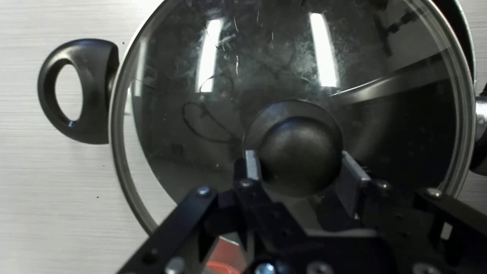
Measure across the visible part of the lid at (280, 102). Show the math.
Actual size ≈ 26.2 cm
Opposite edges: (110, 119), (471, 85)
Size in pixels = √((471 − 110)² + (119 − 85)²) = 363 px
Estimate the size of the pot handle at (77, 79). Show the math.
Actual size ≈ 7.6 cm
Opposite edges: (69, 137), (83, 39)
Size in pixels = √((83 − 69)² + (137 − 39)²) = 99 px
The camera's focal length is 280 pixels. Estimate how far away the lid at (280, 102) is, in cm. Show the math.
Distance = focal length × actual size / size in pixels = 280 × 26.2 / 363 = 20.2 cm
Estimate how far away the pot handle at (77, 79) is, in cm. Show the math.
Distance = focal length × actual size / size in pixels = 280 × 7.6 / 99 = 21.5 cm
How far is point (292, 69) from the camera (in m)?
0.199
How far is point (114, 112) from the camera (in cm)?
20.9
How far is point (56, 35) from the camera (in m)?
0.315
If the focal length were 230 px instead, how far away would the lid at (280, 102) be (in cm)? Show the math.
Distance = focal length × actual size / size in pixels = 230 × 26.2 / 363 = 16.6 cm
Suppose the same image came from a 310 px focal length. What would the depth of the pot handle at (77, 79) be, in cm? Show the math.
Distance = focal length × actual size / size in pixels = 310 × 7.6 / 99 = 23.8 cm
